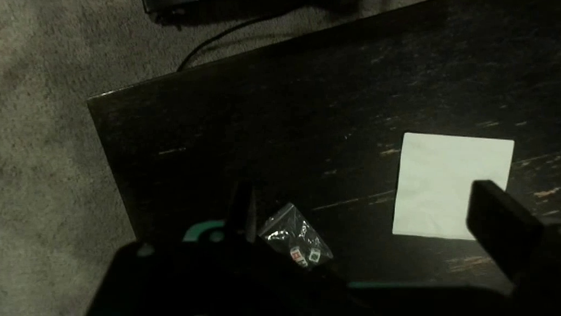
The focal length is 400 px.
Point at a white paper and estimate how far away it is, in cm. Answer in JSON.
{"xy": [444, 160], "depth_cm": 61.0}
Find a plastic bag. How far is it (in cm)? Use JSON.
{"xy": [287, 231], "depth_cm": 66.0}
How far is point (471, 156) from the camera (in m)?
0.60
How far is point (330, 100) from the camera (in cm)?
61.8
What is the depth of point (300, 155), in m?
0.64
